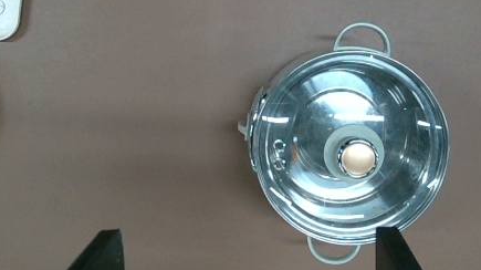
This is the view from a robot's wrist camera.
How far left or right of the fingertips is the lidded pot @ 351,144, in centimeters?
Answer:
right by 10 cm
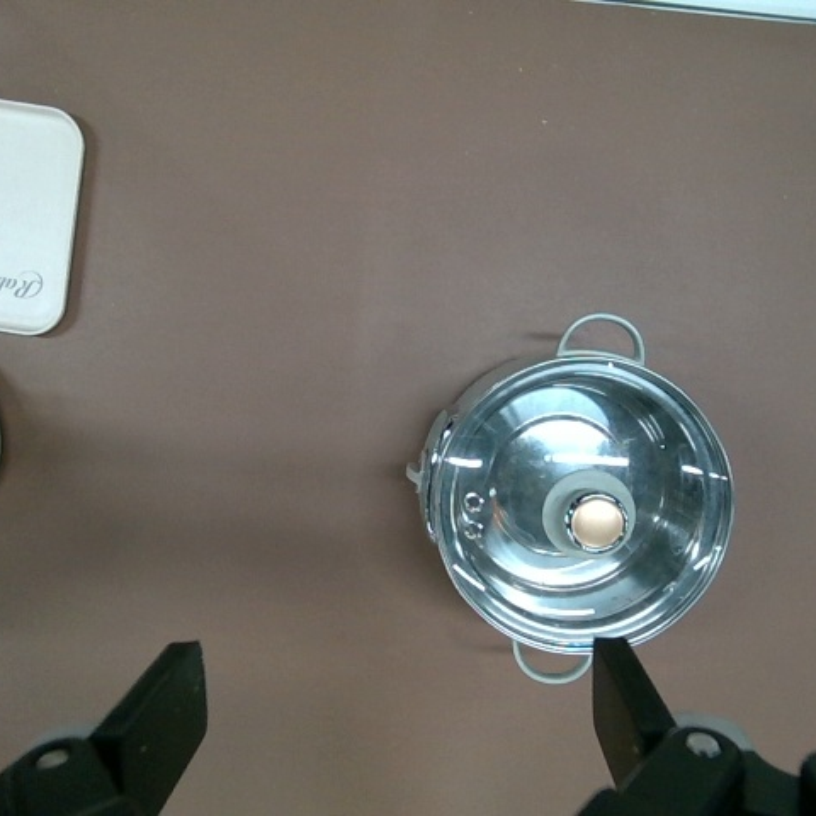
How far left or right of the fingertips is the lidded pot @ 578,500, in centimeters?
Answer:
right by 11 cm
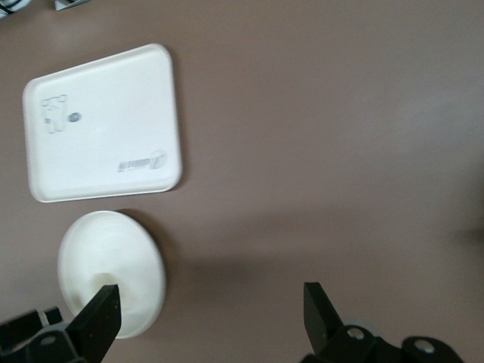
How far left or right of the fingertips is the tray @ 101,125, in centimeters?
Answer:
left by 20 cm
